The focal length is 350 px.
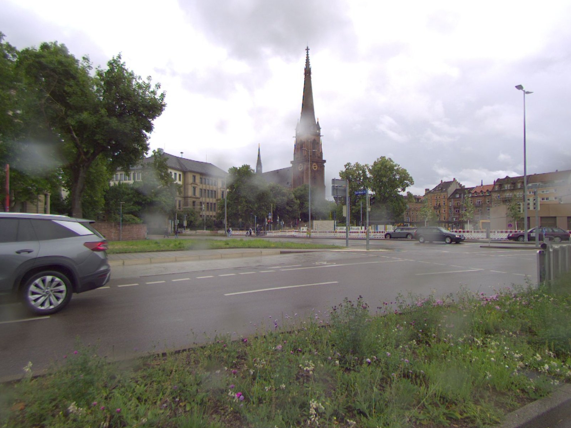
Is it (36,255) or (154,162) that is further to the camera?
(154,162)

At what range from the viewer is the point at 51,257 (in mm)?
5639

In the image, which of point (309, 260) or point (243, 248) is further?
point (243, 248)

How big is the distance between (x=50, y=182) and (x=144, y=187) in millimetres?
25369

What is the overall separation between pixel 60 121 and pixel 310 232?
44.1m

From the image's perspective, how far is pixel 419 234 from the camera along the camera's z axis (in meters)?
33.7

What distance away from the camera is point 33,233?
18.5 feet

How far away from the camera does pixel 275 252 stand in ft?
54.9

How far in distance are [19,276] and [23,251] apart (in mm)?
382

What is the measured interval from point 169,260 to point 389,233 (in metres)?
32.6

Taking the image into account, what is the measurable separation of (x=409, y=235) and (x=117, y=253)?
35.4 metres

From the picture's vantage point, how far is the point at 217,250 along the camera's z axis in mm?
15368

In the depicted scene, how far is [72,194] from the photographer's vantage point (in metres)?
19.1

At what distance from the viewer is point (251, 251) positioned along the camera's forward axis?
53.3 ft

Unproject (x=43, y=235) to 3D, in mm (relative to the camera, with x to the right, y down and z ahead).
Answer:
(-4064, 340, 5745)

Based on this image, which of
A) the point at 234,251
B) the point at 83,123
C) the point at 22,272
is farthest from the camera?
the point at 83,123

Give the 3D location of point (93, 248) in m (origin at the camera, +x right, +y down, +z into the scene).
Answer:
(-3.34, 0.58, 5.99)

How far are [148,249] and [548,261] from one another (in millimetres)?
14456

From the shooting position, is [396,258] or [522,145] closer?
[396,258]

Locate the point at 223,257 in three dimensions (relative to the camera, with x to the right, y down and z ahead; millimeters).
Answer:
(-2748, 1860, 15485)

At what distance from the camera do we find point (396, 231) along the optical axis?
41.4 m

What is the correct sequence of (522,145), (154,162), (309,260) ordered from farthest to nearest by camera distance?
1. (154,162)
2. (522,145)
3. (309,260)

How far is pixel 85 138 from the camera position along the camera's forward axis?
61.6ft
